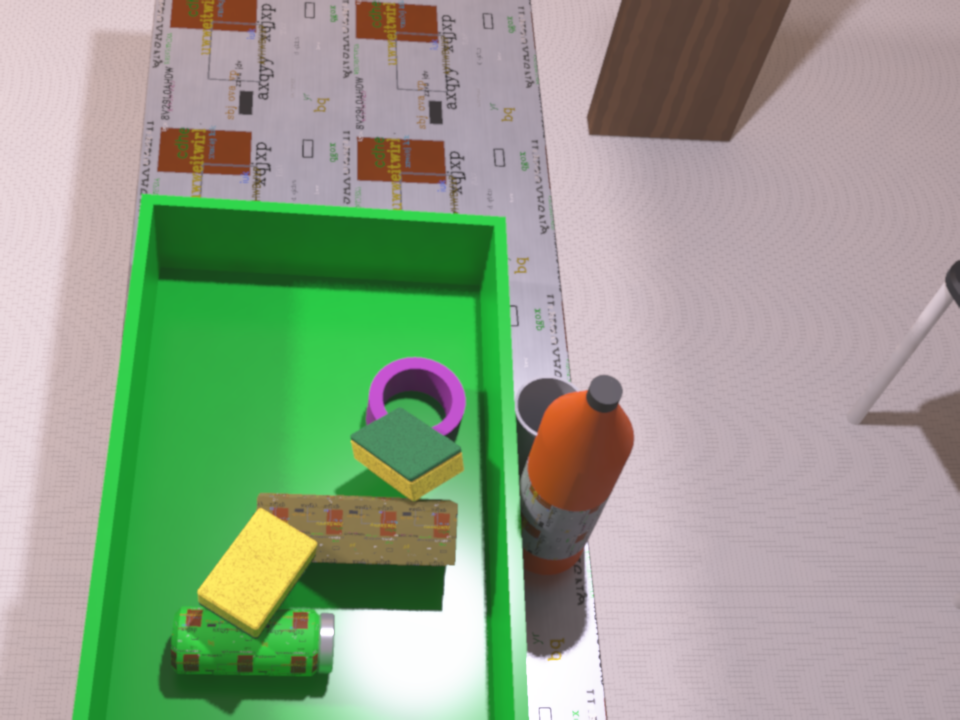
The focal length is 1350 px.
Which lies at a shorter distance from the camera: the jar located at column 242, row 654 or the surface at column 344, row 366? Return JSON. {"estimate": "jar located at column 242, row 654"}
Which lies at a shorter distance from the camera: the surface at column 289, row 432 or the bottle located at column 572, row 474? Return JSON. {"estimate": "bottle located at column 572, row 474"}
I need the actual distance from the bottle located at column 572, row 474 to the sponge located at column 257, row 573, not the on-screen one. Use m. Roughly is fine. Return JSON. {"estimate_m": 0.3}
What's the depth of the sponge located at column 257, row 573 in this frame? Use m. Roughly is fine. Return JSON. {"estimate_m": 1.3}
How far is the surface at column 349, row 586 from me, looking through this camera? Use m. Roughly is fine. Return JSON. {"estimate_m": 1.4}
What's the z-distance of the surface at column 153, row 593 from the camera? Use m. Roughly is fine. Return JSON. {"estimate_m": 1.4}
The surface at column 289, row 432 and the jar located at column 242, row 654: distance? Use m. Roughly is fine. Return JSON. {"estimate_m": 0.3}
